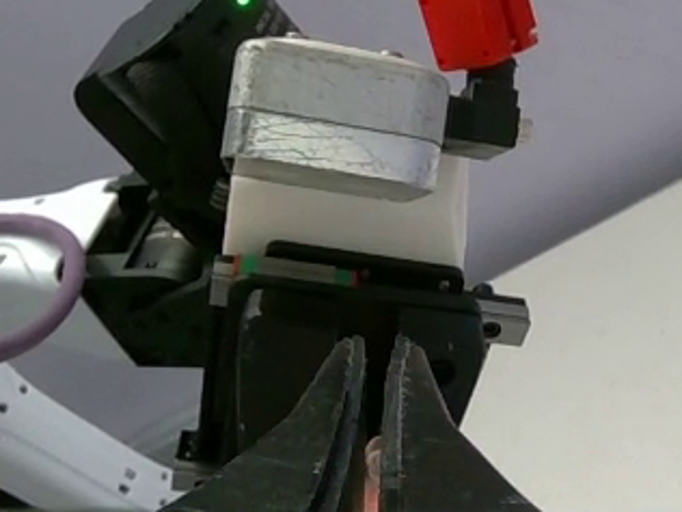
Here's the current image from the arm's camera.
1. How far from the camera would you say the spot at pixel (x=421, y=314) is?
0.204 metres
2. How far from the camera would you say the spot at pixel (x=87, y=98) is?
0.265 metres
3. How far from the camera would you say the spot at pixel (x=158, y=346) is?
0.333 metres
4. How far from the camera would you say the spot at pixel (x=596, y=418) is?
0.641 metres
